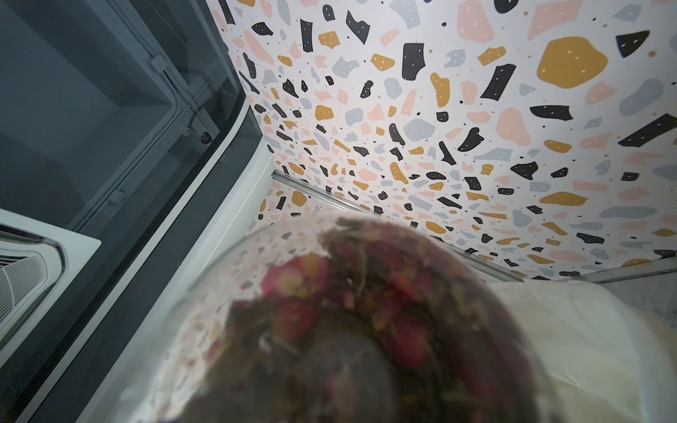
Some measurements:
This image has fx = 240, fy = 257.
Is point (614,385) more than 11 centimetres from where the picture was taken? Answer yes or no.
Answer:
yes
Find the depth of point (355,60).
Answer:
41 centimetres
Are the camera and point (420,337) separated by more than 4.1 centimetres? Answer yes or no.
Answer:
yes
Camera-to-point (508,151) range?
Answer:
41 centimetres
distance camera point (554,30)
Answer:
26 centimetres
Determine whether point (615,184) is positioned farther from the camera than point (609,340). Answer yes or no.
Answer:
yes
